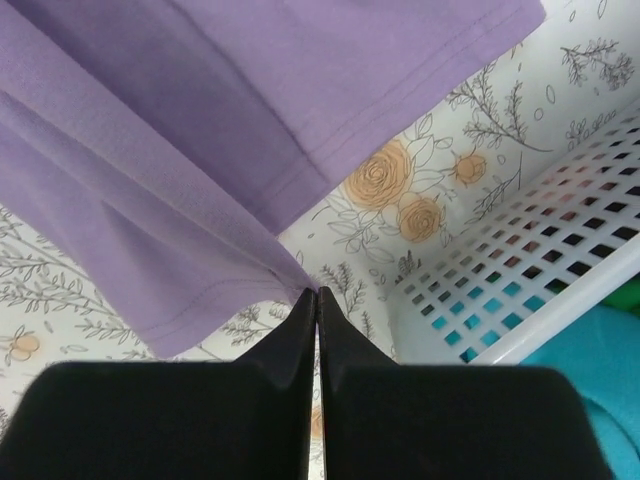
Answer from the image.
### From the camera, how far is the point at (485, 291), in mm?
170mm.

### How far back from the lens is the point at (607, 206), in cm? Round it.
The point at (607, 206) sits about 16cm away.

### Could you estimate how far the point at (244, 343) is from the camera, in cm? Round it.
Looks like 23cm.

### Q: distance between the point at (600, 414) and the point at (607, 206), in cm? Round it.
approx 8cm

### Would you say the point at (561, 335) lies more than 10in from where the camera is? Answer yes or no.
no

